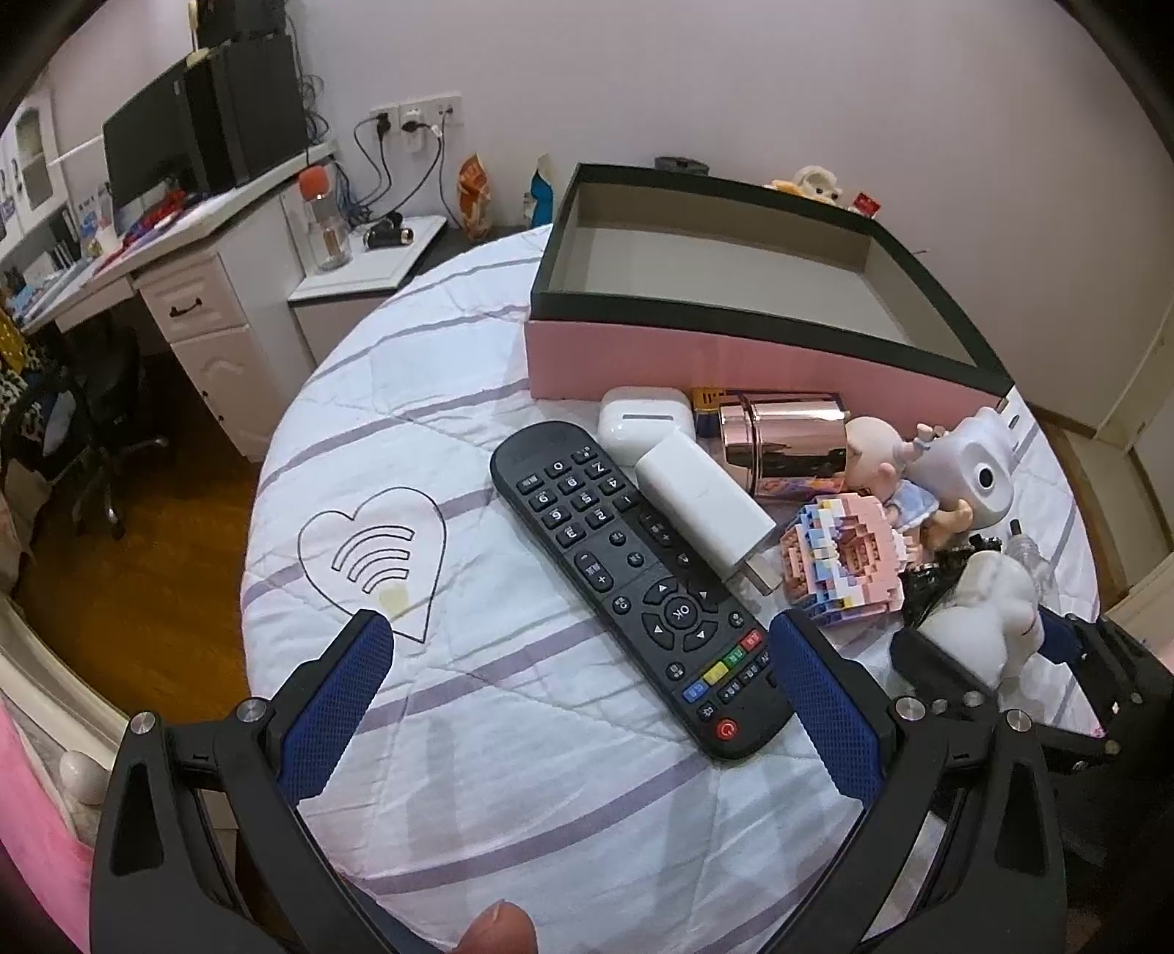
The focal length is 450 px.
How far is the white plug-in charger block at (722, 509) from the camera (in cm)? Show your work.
Physical size ≈ 2.5 cm
Endpoints: (688, 541), (743, 491)
Size in pixels = √((743 - 688)² + (541 - 491)²) = 74 px
Depth = focal length · physical size / size in pixels = 450 · 2.5 / 74 = 15.2 cm
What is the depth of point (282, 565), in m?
0.159
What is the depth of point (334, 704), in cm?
7.6
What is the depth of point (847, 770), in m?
0.062
